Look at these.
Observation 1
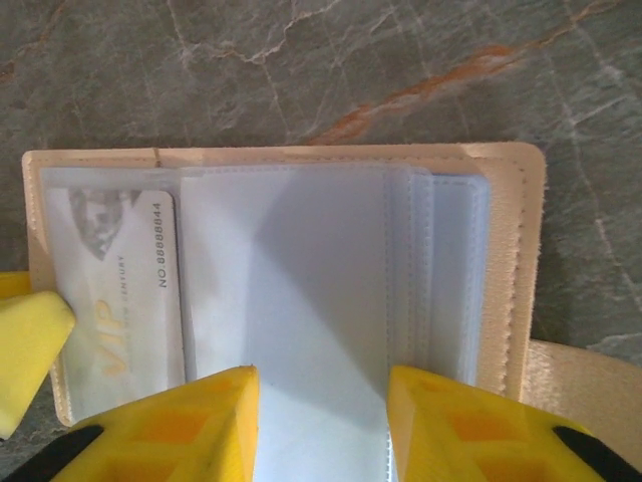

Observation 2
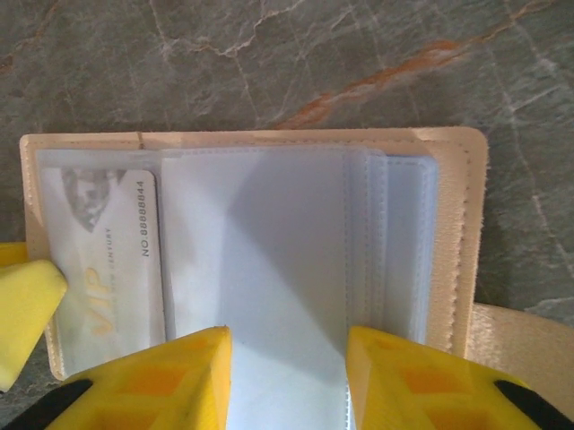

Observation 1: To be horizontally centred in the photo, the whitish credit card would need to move right.
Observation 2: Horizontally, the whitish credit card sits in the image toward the left.
